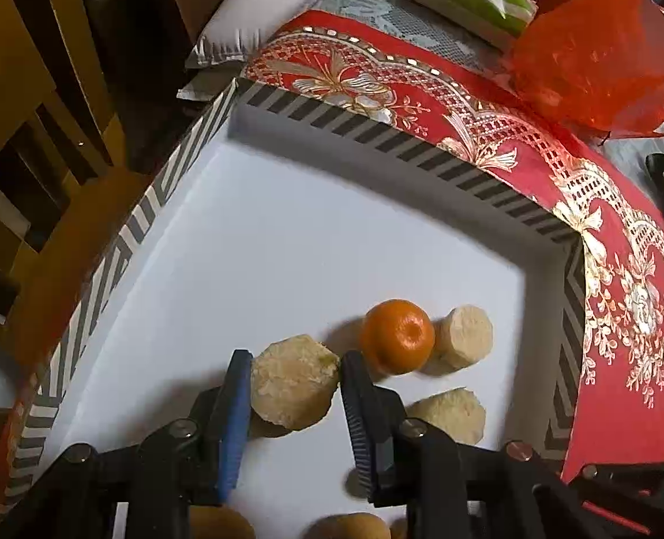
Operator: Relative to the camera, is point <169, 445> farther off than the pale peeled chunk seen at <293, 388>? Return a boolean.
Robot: false
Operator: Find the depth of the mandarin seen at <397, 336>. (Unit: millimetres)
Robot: 141 mm.
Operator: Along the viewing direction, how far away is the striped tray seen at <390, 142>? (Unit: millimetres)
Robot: I'd estimate 180 mm.
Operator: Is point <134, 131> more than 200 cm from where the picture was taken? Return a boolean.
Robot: false
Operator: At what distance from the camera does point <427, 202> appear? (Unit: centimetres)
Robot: I'd say 19.9 cm.
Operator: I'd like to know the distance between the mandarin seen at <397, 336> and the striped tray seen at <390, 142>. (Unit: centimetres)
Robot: Best guess: 10.3 cm.
